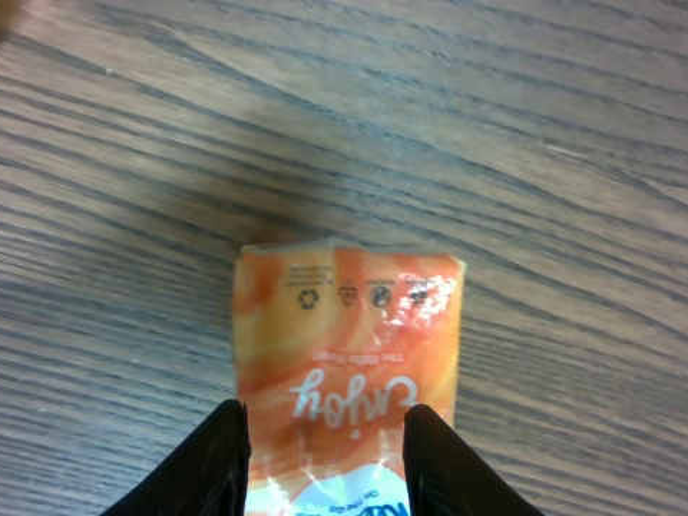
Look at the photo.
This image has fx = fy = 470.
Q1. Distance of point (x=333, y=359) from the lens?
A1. 10.3 centimetres.

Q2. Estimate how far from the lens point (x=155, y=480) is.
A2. 6.1 centimetres.

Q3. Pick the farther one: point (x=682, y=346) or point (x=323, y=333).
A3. Point (x=682, y=346).

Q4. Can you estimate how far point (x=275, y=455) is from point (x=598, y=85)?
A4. 13.0 centimetres.

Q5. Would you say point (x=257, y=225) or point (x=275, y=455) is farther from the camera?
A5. Point (x=257, y=225).

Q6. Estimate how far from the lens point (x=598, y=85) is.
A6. 13.1 centimetres.

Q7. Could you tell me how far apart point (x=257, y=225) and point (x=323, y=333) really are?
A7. 3.8 centimetres.

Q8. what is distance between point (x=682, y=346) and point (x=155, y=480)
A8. 15.3 centimetres.

